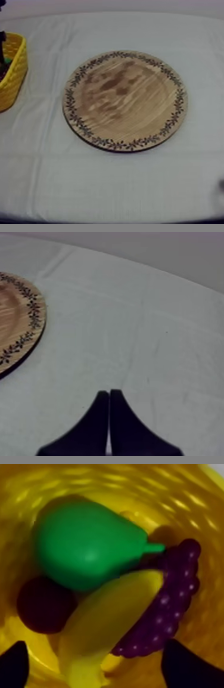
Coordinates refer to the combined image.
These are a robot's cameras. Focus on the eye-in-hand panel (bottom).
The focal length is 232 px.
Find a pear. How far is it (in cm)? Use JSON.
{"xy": [84, 544], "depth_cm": 15.4}
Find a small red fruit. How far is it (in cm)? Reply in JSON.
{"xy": [43, 604], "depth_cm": 18.3}
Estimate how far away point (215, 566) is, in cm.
16.6
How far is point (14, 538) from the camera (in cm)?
15.9
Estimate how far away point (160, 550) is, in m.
0.17
